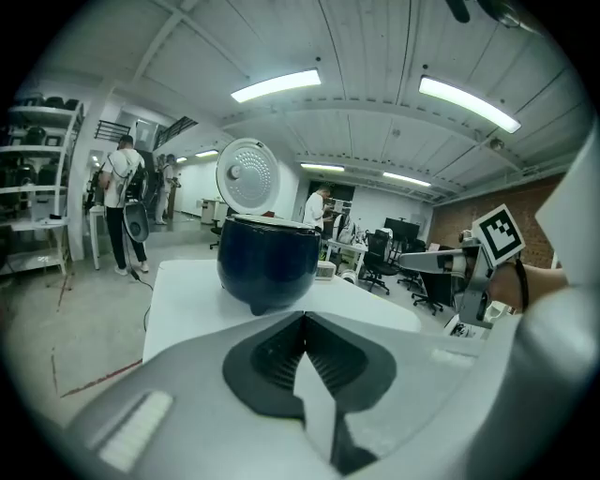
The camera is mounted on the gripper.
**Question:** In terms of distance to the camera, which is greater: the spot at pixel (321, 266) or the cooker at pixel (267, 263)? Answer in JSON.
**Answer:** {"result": "spot at pixel (321, 266)"}

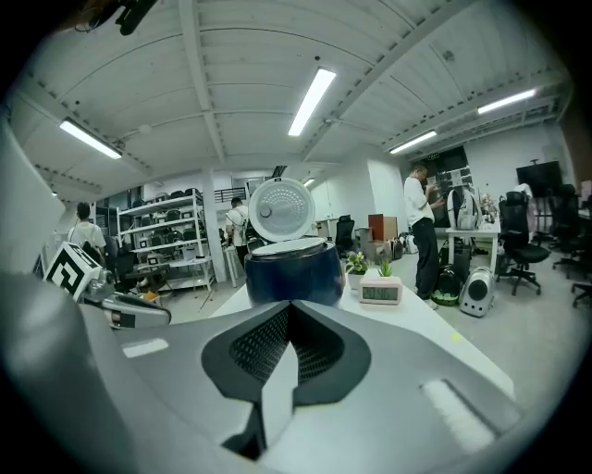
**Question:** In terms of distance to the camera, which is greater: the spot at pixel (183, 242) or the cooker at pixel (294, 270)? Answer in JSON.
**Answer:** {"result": "spot at pixel (183, 242)"}

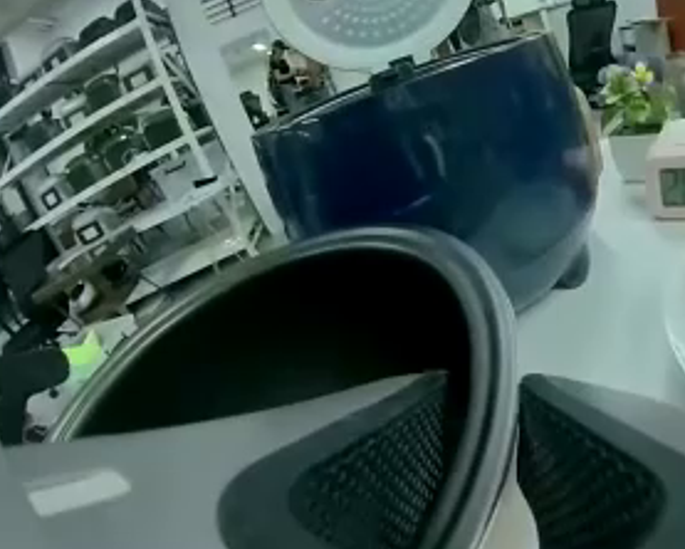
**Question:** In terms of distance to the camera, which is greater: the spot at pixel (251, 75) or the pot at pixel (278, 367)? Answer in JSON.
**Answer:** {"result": "spot at pixel (251, 75)"}

